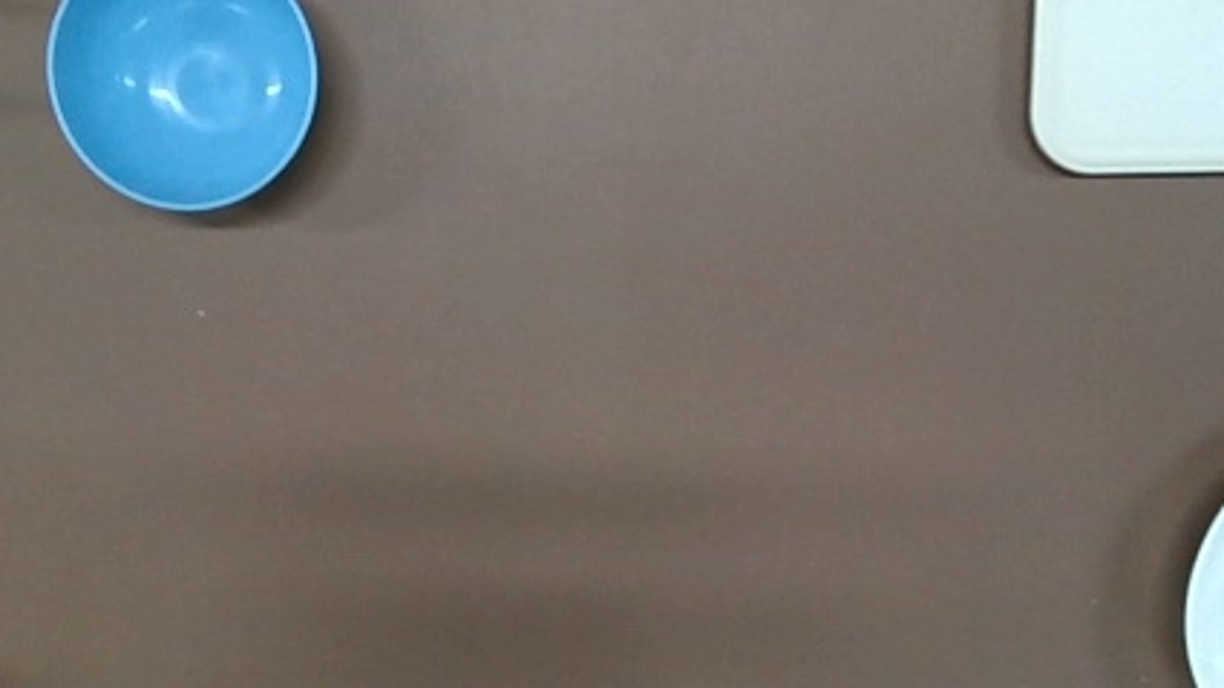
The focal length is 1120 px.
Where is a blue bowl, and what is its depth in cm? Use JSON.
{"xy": [180, 41], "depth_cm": 58.3}
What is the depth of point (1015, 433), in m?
0.626
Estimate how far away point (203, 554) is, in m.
0.644
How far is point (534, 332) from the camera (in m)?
0.622
